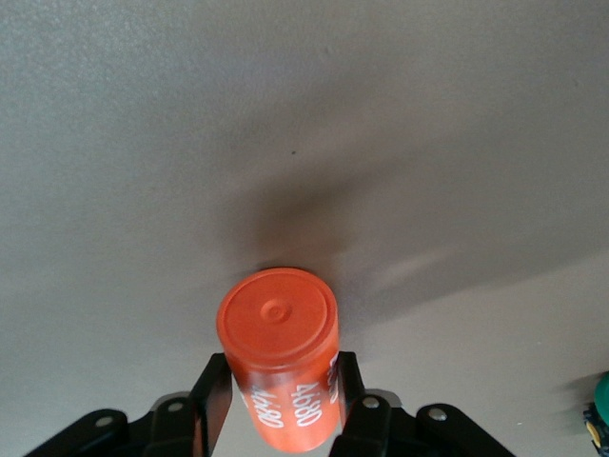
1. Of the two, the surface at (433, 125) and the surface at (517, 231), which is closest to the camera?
surface at (433, 125)
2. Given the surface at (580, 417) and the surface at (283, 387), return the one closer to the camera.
surface at (283, 387)
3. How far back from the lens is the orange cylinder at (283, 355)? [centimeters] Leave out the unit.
12.5
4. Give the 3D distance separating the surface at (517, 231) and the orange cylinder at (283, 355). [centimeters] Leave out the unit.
9.9
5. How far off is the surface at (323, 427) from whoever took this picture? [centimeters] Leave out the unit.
15.7
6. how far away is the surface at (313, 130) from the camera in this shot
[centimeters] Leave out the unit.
11.6
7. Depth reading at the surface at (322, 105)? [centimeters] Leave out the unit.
11.0
